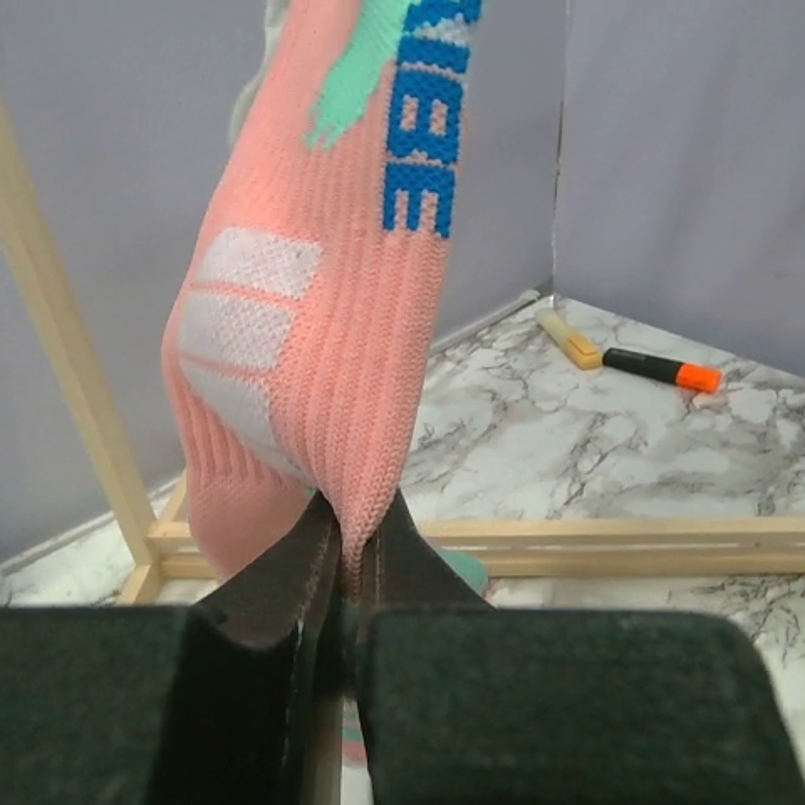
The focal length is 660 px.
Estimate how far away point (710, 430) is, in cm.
55.2
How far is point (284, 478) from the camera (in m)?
0.14
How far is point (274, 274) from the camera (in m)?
0.11
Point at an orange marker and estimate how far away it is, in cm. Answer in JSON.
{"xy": [701, 378], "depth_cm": 59.3}
